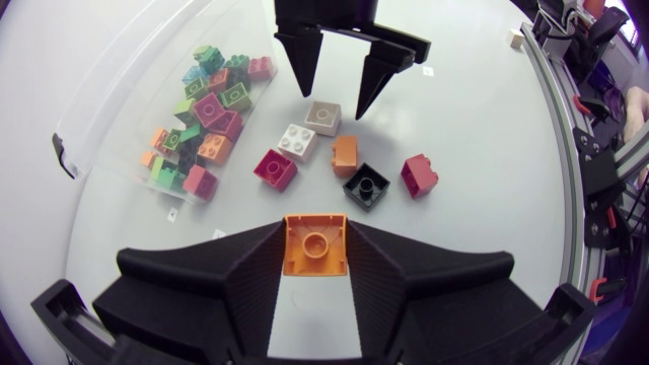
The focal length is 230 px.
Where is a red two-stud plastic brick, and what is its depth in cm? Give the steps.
Position in the image: (276, 168)
Edges: (266, 183), (285, 158)
Size in pixels = sqrt((285 - 266)**2 + (183 - 158)**2) = 31 px
Physical size ~ 3.2 cm
Distance from the camera = focal length * physical size / size in pixels = 230 * 3.2 / 31 = 23.7 cm
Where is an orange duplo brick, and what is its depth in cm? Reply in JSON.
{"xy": [314, 254], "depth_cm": 10.6}
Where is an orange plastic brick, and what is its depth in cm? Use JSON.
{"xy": [215, 148], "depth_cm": 23.9}
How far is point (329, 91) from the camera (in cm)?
28.6
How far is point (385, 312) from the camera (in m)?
0.05
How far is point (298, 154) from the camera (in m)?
0.23
